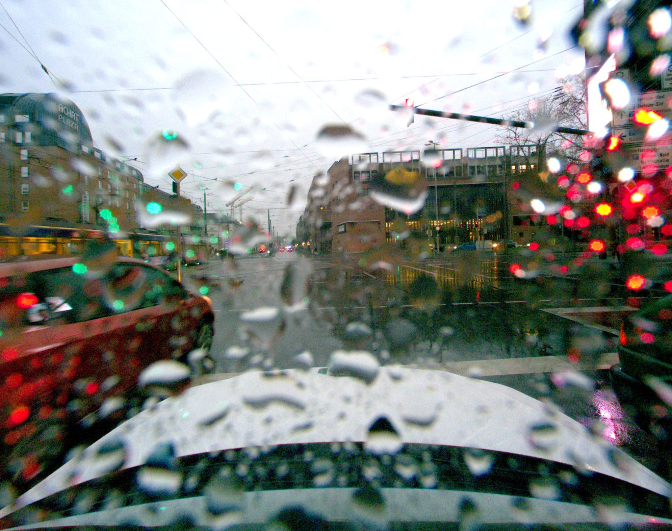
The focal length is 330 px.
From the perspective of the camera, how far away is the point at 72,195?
2226 inches

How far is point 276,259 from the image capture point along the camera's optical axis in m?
57.8

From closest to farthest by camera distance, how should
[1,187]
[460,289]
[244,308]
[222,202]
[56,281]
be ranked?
1. [56,281]
2. [244,308]
3. [222,202]
4. [460,289]
5. [1,187]

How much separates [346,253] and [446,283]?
28.6m

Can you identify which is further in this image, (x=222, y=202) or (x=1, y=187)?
(x=1, y=187)

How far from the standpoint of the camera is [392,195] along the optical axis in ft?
214

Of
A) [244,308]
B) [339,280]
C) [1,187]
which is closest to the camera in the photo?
[244,308]

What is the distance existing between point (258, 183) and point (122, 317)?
29.3 feet

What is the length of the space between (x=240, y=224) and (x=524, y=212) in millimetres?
66102

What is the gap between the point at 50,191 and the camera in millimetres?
52657

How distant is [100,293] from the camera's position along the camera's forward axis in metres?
3.07

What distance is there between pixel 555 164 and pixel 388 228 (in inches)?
2087

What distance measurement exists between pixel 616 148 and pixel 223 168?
14244 mm

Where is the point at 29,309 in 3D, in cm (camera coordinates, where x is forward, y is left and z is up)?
(234, 213, -29)

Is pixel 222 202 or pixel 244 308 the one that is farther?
pixel 222 202

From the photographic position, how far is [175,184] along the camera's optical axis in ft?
34.2

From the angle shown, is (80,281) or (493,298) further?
(493,298)

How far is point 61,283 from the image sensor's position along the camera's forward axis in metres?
2.69

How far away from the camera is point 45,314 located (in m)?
2.51

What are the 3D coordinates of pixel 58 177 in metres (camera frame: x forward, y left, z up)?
(53.33, 45.36, 14.18)

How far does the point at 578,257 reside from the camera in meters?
13.0

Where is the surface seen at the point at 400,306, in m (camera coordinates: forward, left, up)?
(8.09, -1.59, -0.98)

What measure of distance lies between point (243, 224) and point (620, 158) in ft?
45.8
